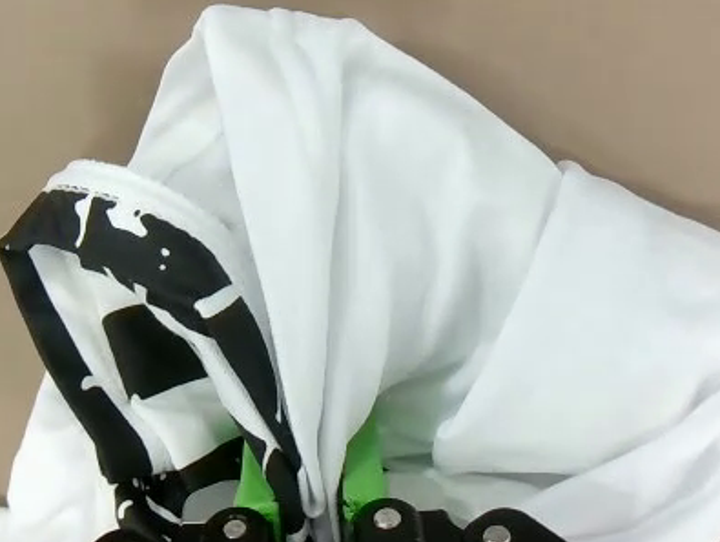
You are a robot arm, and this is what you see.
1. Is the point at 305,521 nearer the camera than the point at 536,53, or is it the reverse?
point at 305,521
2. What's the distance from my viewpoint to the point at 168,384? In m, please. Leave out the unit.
0.128
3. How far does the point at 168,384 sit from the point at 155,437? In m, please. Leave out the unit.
0.012
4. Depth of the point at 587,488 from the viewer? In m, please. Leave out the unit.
0.144
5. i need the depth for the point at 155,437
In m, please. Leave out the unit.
0.128
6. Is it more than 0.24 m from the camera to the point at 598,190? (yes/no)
No
